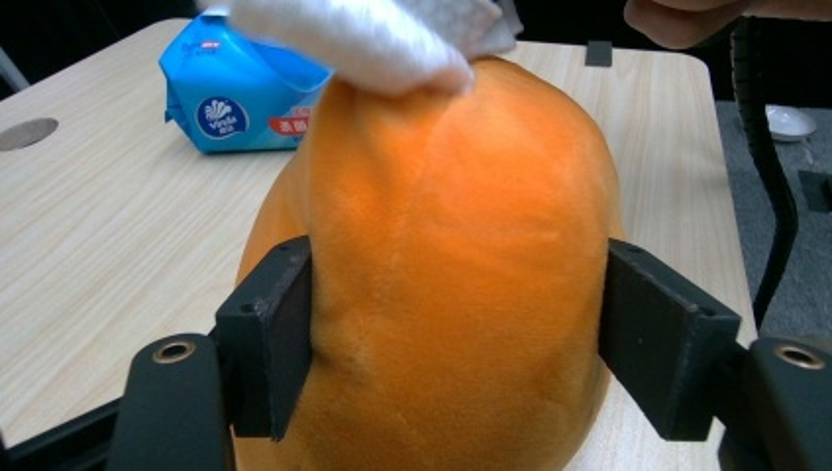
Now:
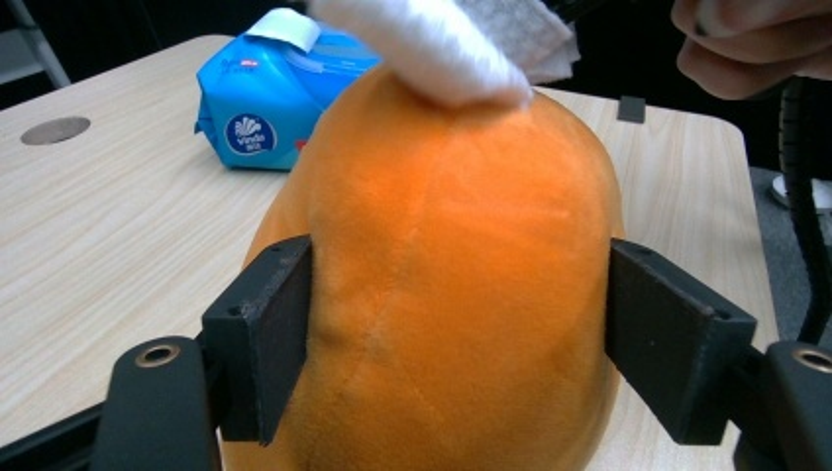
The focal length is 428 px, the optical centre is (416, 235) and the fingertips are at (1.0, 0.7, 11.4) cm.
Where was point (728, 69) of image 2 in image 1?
[675, 19]
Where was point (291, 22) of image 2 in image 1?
out of view
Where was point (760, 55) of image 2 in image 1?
[702, 4]
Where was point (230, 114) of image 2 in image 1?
[199, 99]
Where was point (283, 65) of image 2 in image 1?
[245, 43]
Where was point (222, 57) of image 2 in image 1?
[182, 42]
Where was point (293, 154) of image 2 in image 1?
[268, 133]
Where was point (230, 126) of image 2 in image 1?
[200, 111]
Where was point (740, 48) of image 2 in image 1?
out of view
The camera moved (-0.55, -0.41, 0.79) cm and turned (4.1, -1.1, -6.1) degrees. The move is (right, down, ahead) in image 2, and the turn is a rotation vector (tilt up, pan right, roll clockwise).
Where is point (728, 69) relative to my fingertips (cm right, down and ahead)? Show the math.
Same point in image 1: (675, 19)
Lens distortion: small
With the camera's turn undone = (675, 19) rotated by (-4.1, 1.1, 6.1) degrees = (698, 82)
Disparity in x = 698 - 728 = -30 px
Pixels from centre = 698 - 416 = 282 px
Depth = (focal length · move right - pixels from centre · move ahead) / disparity = (428 · (-0.55) - 282 · 0.79) / (-30) = (-235.4 - 222.78) / (-30) = -458.18 / (-30) = 15.3 cm
Right of the camera ≈ 11.3 cm
Down from the camera ≈ -6.0 cm
Offset = (right, down, depth) - fingertips = (11.3, -6.0, 15.3) - (1.0, 0.7, 11.4) = (10.3, -6.7, 3.9) cm
Between the fingers? no
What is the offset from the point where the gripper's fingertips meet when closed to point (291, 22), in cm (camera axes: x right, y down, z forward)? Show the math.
Same point in image 1: out of view, so can't triangulate
Estimated depth ≈ 29.3 cm
Right of the camera ≈ -8.6 cm
Down from the camera ≈ -14.8 cm
Offset = (right, down, depth) - fingertips = (-8.6, -14.8, 29.3) - (1.0, 0.7, 11.4) = (-9.6, -15.5, 17.9) cm
Between the fingers? no
